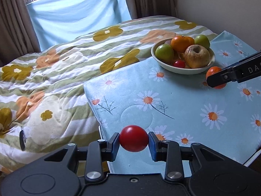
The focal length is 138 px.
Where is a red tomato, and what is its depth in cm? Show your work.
Pixel: (134, 138)
Edges: (133, 125), (133, 152)
Size in pixels = 152 − 125 = 27 px
True size ≈ 2.8 cm
Distance from the camera = focal length × true size ÷ size in pixels = 138 × 2.8 ÷ 27 = 14.3 cm
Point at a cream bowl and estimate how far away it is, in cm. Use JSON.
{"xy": [173, 69], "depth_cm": 33.0}
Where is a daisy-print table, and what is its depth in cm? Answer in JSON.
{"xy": [182, 102], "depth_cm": 29.6}
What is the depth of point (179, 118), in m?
0.27
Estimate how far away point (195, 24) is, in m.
0.94
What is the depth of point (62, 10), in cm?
105.8
